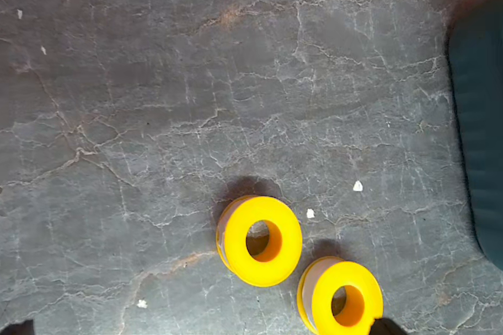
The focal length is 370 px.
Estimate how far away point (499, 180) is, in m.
0.292
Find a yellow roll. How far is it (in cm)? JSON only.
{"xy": [267, 268], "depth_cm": 25.9}
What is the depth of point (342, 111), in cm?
31.3
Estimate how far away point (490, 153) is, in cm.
29.8
